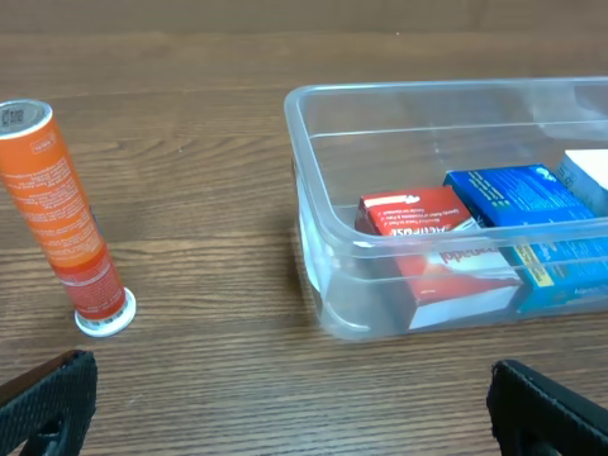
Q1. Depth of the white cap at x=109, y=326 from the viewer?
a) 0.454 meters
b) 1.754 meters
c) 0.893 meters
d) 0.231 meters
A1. d) 0.231 meters

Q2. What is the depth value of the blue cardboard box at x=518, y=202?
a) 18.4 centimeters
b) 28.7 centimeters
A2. b) 28.7 centimeters

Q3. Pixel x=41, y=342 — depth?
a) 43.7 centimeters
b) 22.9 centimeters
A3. b) 22.9 centimeters

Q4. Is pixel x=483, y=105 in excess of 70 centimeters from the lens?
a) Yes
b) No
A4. b) No

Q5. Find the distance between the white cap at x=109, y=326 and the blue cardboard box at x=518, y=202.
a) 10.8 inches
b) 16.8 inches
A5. a) 10.8 inches

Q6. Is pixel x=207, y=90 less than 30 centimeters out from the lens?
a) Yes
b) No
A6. b) No

